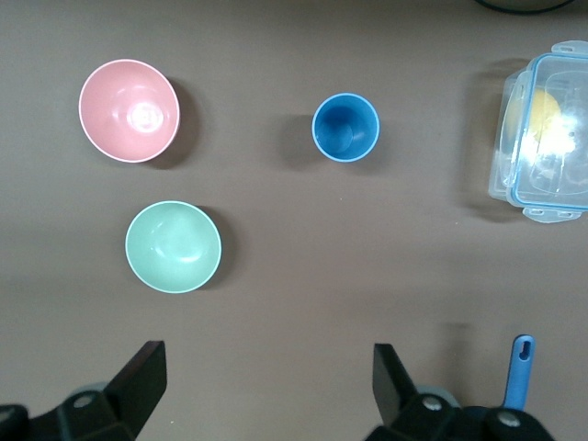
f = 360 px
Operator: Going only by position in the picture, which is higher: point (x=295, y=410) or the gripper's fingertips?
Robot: the gripper's fingertips
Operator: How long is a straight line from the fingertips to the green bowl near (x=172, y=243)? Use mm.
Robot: 437
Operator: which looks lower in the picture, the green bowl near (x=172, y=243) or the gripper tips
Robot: the gripper tips
